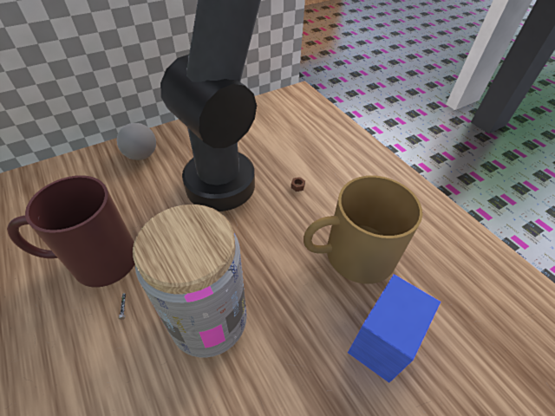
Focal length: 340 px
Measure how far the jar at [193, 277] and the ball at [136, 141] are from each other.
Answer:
336 mm.
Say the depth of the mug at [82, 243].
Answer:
342 mm.
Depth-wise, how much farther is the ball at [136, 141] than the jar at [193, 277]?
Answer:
263 mm.
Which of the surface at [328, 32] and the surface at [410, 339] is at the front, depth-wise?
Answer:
The surface at [410, 339].
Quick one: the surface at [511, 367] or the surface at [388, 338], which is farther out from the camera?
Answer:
The surface at [511, 367].
